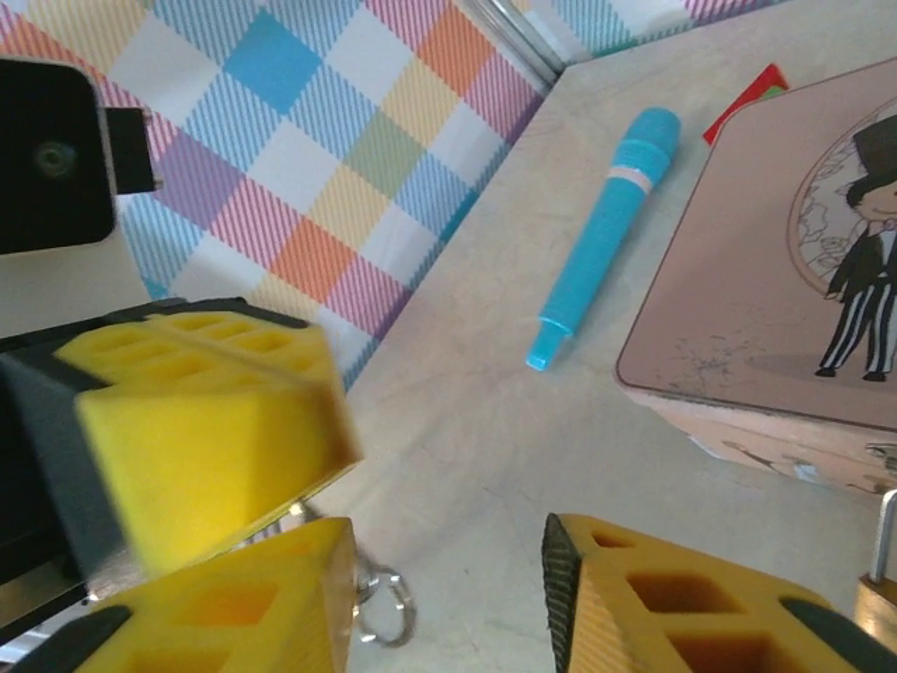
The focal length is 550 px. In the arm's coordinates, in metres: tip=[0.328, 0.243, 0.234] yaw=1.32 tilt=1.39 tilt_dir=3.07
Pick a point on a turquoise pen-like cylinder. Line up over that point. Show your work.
Turquoise pen-like cylinder: at (646, 150)
Where the gripper would land: below the picture
Gap right in the picture: about 0.053 m
Gap up in the picture: about 0.383 m
Picture right, in the arm's axes = (cos(yaw), sin(yaw)) = (cos(1.32), sin(1.32)) = (0.248, 0.969)
Picture up, in the arm's axes = (-sin(yaw), cos(yaw)) = (-0.969, 0.248)
Move = gap right * picture right + gap up * picture up = 0.053 * (0.248, 0.969) + 0.383 * (-0.969, 0.248) = (-0.358, 0.146) m
New position = tip + move = (0.328, 0.243) + (-0.358, 0.146) = (-0.030, 0.389) m
Distance to move = sqrt((-0.358)^2 + 0.146^2) = 0.387 m
Lined up already (within 0.02 m)? 0.387 >= 0.02, so no
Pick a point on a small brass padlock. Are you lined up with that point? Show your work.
Small brass padlock: at (871, 609)
Where the gripper would land: below the picture
Gap right in the picture: about 0.024 m
Gap up in the picture: about 0.040 m
Picture right, in the arm's axes = (cos(yaw), sin(yaw)) = (cos(1.32), sin(1.32)) = (0.248, 0.969)
Picture up, in the arm's axes = (-sin(yaw), cos(yaw)) = (-0.969, 0.248)
Move = gap right * picture right + gap up * picture up = 0.024 * (0.248, 0.969) + 0.040 * (-0.969, 0.248) = (-0.033, 0.033) m
New position = tip + move = (0.328, 0.243) + (-0.033, 0.033) = (0.295, 0.276) m
Distance to move = sqrt((-0.033)^2 + 0.033^2) = 0.047 m
Lined up (within 0.02 m)? 0.047 >= 0.02, so no
